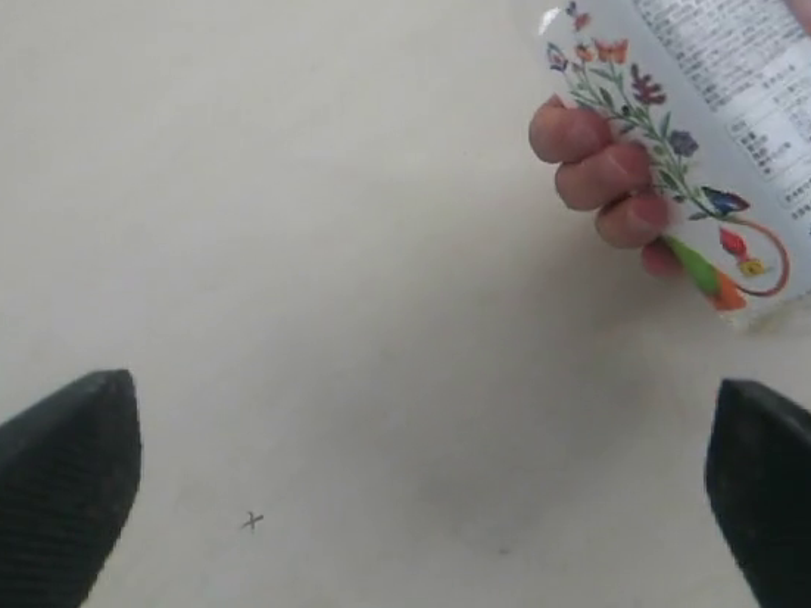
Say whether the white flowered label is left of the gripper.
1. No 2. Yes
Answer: 1. No
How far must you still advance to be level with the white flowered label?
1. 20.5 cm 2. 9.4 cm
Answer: 2. 9.4 cm
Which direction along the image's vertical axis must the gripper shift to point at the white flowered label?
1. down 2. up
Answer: 2. up
